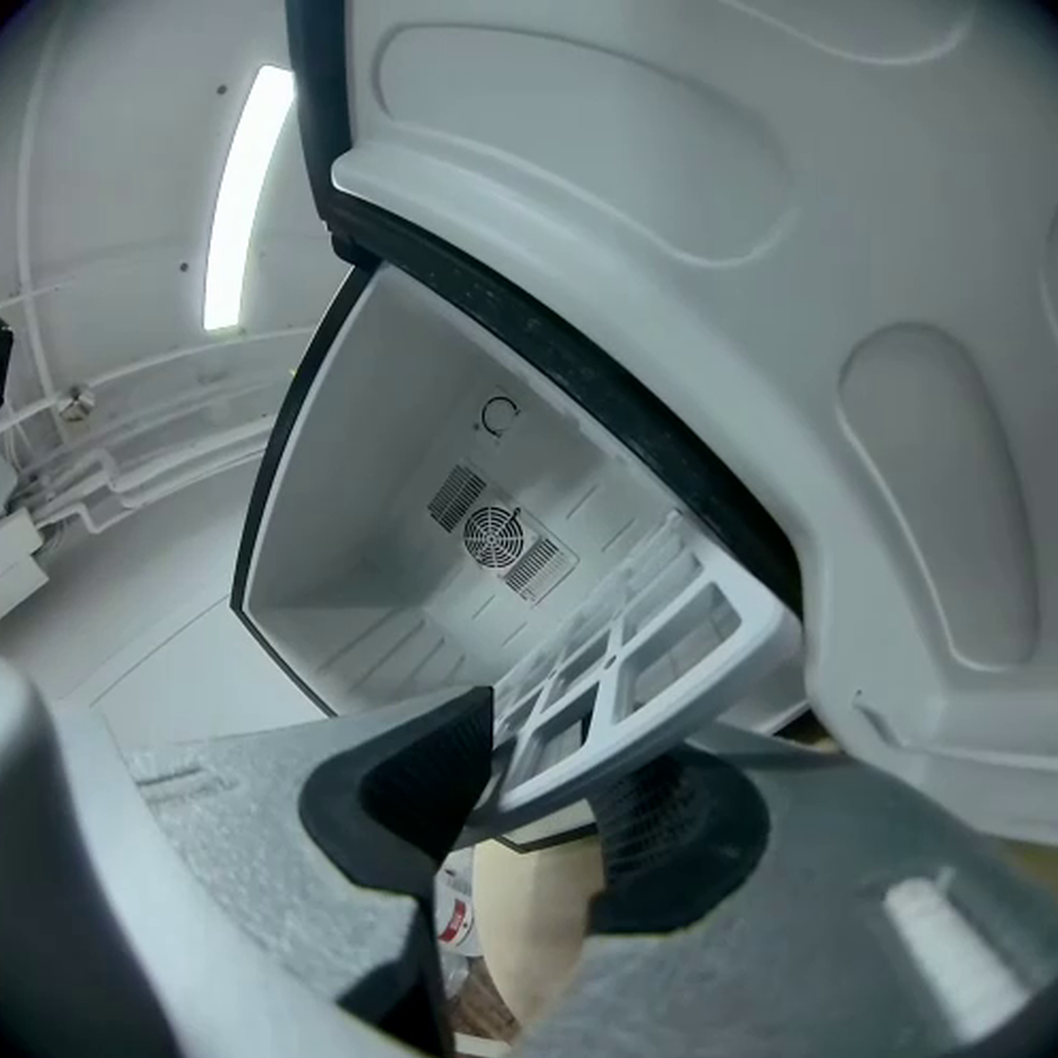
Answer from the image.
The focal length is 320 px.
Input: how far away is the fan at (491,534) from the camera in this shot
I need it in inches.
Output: 16.2 inches.
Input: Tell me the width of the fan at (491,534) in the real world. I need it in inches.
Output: 3.2 inches.
